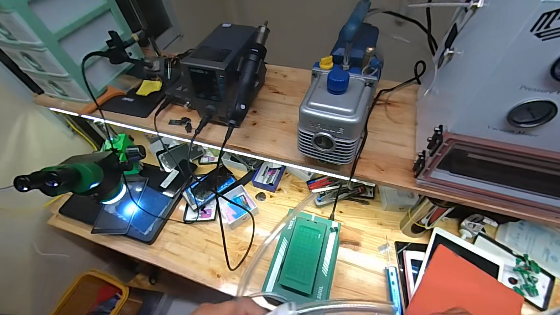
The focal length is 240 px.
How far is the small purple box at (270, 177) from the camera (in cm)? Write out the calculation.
Edge pixels: (273, 162), (262, 189)
Real size ~ 10.3 cm
Size in the image = sqrt((273 - 262)**2 + (189 - 162)**2) = 29 px
Depth = focal length * real size / size in the image = 240 * 10.3 / 29 = 85.2 cm
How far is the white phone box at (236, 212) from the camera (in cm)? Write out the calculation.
Edge pixels: (223, 222), (254, 202)
Real size ~ 12.6 cm
Size in the image = sqrt((254 - 223)**2 + (222 - 202)**2) = 37 px
Depth = focal length * real size / size in the image = 240 * 12.6 / 37 = 81.7 cm
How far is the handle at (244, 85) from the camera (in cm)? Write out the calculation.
Edge pixels: (258, 43), (228, 139)
Real size ~ 21.3 cm
Size in the image = sqrt((258 - 228)**2 + (139 - 43)**2) = 101 px
Depth = focal length * real size / size in the image = 240 * 21.3 / 101 = 50.6 cm
